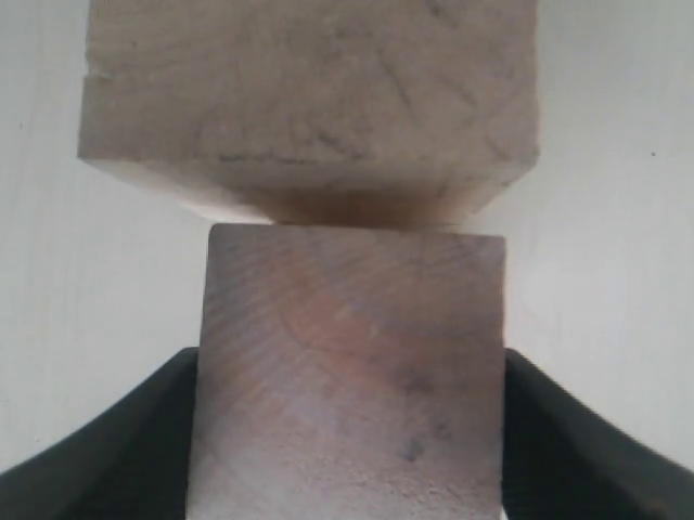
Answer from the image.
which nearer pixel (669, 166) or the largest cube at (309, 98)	the largest cube at (309, 98)
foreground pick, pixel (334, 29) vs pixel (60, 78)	pixel (334, 29)
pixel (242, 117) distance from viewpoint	3.6in
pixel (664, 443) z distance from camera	6.1in
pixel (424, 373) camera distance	3.6in
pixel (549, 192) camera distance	6.5in
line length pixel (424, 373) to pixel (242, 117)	2.1in
